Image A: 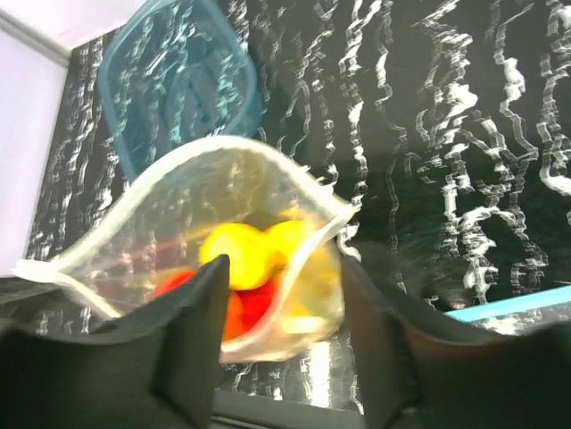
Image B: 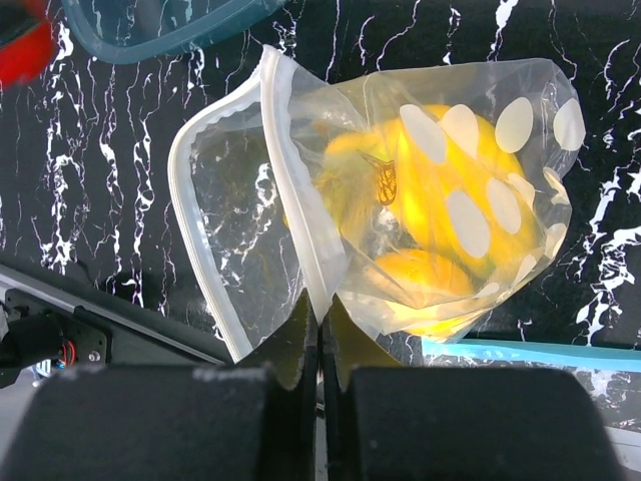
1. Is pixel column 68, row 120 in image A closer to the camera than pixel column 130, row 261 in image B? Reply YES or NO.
NO
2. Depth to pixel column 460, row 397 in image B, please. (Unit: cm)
About 3 centimeters
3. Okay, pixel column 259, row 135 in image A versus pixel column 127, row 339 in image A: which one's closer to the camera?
Pixel column 127, row 339 in image A
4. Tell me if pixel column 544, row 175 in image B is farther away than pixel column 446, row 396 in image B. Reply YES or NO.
YES
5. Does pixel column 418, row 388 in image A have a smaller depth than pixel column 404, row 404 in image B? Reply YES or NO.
NO
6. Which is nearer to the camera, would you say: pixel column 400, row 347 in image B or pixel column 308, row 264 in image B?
Pixel column 308, row 264 in image B
